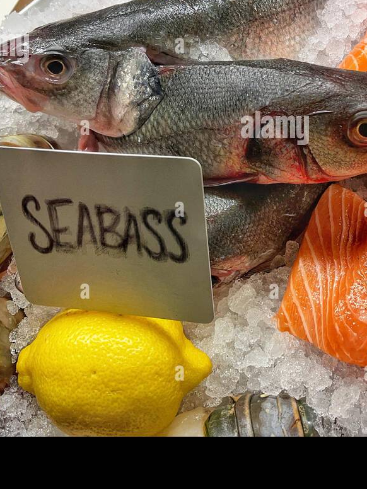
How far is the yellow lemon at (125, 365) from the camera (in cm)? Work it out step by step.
Edge pixels: (17, 355), (211, 371)
Physical size ≈ 9.3 cm
Apparent size = √((211 - 17)² + (371 - 355)²) = 195 px
Focal length ≈ 690 px
Depth = focal length · physical size / apparent size = 690 · 9.3 / 195 = 32.9 cm
